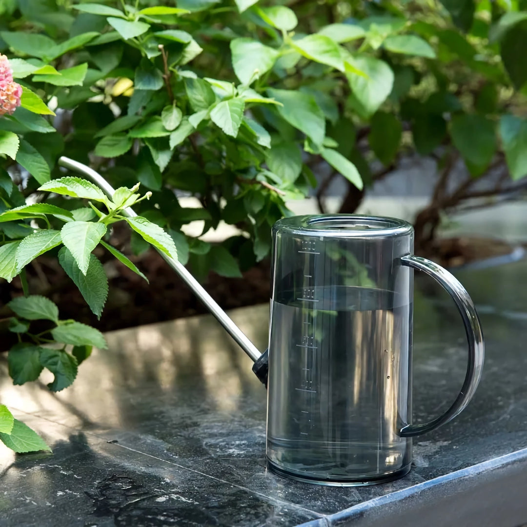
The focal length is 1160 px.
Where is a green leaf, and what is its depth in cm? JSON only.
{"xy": [87, 280], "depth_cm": 88.5}
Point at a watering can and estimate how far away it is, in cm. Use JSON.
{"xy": [340, 347], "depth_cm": 85.6}
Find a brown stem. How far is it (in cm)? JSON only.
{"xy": [166, 72], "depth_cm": 109.0}
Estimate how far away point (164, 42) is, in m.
1.093
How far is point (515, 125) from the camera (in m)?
1.450
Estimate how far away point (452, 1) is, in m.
1.405
